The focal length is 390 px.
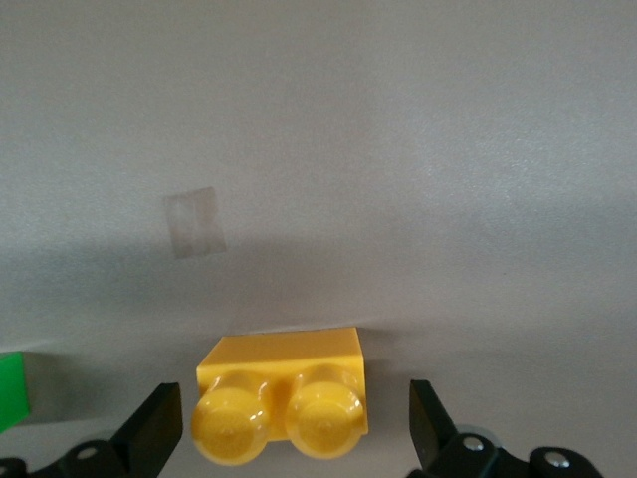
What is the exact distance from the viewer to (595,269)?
176mm

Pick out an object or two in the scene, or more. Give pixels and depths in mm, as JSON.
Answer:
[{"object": "block", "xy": [285, 399], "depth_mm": 139}]

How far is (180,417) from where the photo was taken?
0.152 meters

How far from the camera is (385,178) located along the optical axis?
173 mm

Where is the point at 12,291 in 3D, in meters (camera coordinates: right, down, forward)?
(-0.140, 0.022, 0.173)

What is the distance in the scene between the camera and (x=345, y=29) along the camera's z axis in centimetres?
16.9

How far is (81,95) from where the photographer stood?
0.169 m

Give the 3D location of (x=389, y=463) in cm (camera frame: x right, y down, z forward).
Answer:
(3.2, 10.3, 17.9)

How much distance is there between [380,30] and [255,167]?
8.2 cm

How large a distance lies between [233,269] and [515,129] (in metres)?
0.141

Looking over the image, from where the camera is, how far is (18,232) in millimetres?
172

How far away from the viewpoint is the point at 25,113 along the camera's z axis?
0.170 metres

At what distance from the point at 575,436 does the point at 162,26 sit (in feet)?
0.872

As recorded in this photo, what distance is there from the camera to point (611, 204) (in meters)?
0.174

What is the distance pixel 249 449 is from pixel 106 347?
0.302 feet
